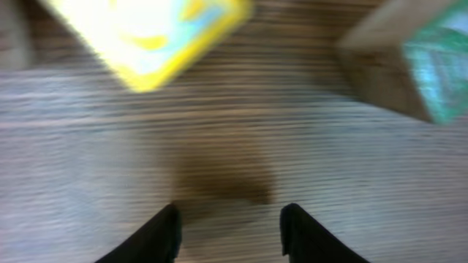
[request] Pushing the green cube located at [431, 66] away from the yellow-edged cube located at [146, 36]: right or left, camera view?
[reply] right
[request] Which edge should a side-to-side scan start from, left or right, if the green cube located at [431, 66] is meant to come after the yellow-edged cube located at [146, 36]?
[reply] left
